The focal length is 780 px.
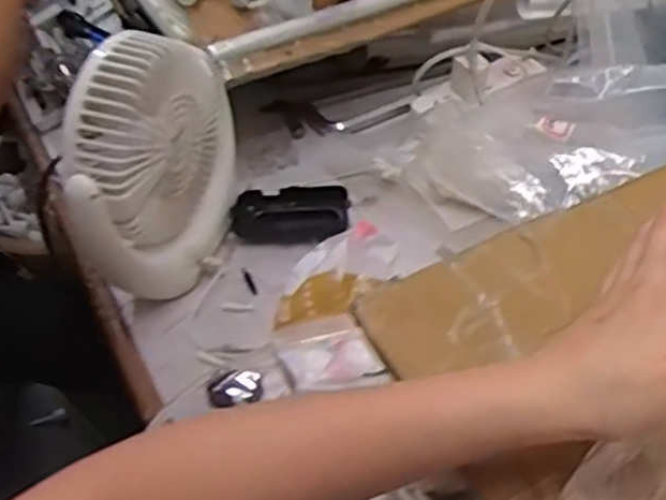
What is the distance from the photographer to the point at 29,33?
0.872m

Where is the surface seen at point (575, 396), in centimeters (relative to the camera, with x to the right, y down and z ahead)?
(10.7, 6.4, 33.9)

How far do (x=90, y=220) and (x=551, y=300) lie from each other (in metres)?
0.341

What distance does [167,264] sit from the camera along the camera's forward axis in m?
0.680

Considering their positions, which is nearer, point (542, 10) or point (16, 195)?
point (542, 10)

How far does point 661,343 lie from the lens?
1.124 feet

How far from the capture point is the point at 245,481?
13.37 inches

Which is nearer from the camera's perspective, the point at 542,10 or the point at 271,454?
the point at 271,454

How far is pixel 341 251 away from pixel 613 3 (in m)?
0.447

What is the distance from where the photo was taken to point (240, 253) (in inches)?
28.97

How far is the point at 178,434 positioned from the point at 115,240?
297mm

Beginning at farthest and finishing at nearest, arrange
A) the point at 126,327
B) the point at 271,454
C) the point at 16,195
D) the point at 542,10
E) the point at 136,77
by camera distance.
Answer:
1. the point at 16,195
2. the point at 542,10
3. the point at 126,327
4. the point at 136,77
5. the point at 271,454

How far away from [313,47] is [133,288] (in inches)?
11.35

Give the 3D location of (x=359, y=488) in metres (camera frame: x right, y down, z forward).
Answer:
(0.012, 0.109, 0.355)

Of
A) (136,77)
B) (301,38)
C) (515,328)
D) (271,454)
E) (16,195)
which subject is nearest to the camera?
(271,454)

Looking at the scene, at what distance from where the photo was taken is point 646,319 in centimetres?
35.3

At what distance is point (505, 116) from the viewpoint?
736 mm

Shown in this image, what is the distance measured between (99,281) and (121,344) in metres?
0.059

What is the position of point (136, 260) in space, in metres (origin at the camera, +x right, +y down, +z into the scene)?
(-0.162, 0.008, 0.649)

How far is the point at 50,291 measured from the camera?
1070 millimetres

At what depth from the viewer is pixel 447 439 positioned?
0.342 metres

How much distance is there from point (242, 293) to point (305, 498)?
38.0cm

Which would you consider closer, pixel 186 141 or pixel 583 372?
pixel 583 372
